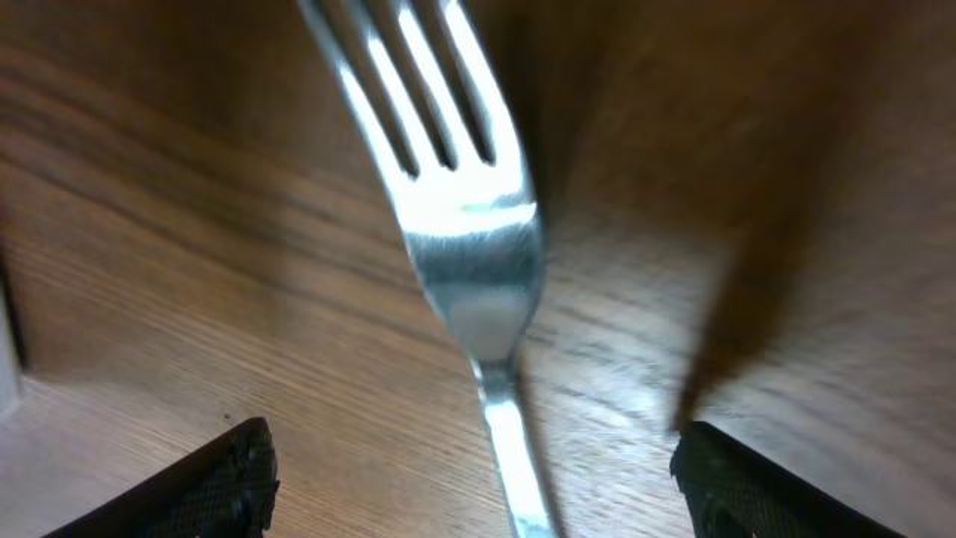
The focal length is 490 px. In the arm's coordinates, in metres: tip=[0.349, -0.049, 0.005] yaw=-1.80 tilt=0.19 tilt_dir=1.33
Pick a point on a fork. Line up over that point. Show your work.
Fork: pixel (463, 202)
Where the gripper would land: (485, 397)
Gap right in the image ≈ -0.004 m
Gap up in the image ≈ 0.045 m
Image right, in the arm's axes = (cos(yaw), sin(yaw)) = (cos(-1.80), sin(-1.80)) = (-0.227, -0.974)
Image up, in the arm's axes = (-sin(yaw), cos(yaw)) = (0.974, -0.227)
Move = gap right × image right + gap up × image up = -0.004 × (-0.227, -0.974) + 0.045 × (0.974, -0.227) = (0.045, -0.006) m
Target = tip + move = (0.349, -0.049) + (0.045, -0.006) = (0.394, -0.055) m
Length of the move = √(0.045² + (-0.006)²) = 0.045 m
Lined up to begin with (within 0.02 m)? 0.045 ≥ 0.02, so no
